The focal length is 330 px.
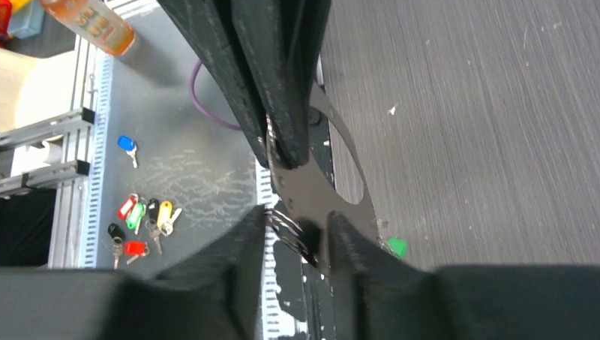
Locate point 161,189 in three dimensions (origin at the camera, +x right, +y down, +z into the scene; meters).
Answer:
(-0.251, 0.036, 0.588)

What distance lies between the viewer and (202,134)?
23.18 inches

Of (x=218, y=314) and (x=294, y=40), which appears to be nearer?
(x=218, y=314)

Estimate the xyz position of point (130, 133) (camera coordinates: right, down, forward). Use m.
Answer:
(-0.337, -0.073, 0.648)

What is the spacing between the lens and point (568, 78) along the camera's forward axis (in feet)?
1.381

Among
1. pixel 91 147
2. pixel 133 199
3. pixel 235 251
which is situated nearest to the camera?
pixel 235 251

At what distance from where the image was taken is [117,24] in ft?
2.163

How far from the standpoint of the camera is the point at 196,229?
0.545 meters

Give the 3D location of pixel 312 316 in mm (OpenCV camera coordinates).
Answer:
(17, 206, 451)

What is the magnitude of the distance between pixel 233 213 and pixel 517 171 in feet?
1.350

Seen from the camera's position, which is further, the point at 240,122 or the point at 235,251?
the point at 240,122

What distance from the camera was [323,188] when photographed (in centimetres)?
15.4

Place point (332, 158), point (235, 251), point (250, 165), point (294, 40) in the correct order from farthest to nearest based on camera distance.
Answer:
1. point (250, 165)
2. point (332, 158)
3. point (294, 40)
4. point (235, 251)

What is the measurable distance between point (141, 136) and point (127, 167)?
0.215 ft

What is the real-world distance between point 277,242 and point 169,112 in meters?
0.337

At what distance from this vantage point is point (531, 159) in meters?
0.412

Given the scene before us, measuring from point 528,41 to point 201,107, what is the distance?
525 millimetres

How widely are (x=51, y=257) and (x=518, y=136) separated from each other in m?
0.841

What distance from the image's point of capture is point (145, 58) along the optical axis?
27.10 inches

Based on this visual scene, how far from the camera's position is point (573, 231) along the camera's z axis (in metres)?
0.379

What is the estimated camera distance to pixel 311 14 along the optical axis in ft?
0.446

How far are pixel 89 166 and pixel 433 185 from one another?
2.139 ft

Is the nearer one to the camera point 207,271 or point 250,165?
point 207,271
